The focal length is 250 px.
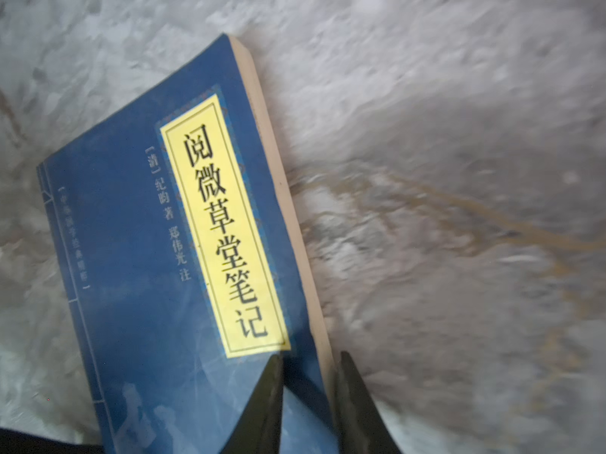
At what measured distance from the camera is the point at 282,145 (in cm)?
9.9

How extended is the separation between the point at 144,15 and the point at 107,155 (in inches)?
2.43

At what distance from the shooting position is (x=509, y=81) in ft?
0.230

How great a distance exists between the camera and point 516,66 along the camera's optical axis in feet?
0.227

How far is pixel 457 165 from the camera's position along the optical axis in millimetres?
77

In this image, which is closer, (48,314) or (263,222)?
(263,222)

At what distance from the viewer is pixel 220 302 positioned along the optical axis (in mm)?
101

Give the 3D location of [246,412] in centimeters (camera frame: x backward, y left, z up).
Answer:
(-6.9, 1.5, -4.6)

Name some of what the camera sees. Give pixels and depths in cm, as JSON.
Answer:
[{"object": "book", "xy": [128, 255], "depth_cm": 12.0}]

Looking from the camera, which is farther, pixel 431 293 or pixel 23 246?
pixel 23 246

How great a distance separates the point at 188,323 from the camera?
0.356 ft

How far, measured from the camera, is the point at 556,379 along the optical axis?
7.4 centimetres

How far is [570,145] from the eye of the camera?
0.219 feet

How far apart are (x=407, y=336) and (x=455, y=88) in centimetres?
7.7

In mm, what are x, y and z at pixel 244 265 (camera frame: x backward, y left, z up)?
(-96, 22, -13)

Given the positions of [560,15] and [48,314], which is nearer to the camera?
[560,15]

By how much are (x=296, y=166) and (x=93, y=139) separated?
3.97 inches

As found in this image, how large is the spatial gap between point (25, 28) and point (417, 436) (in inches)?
10.70
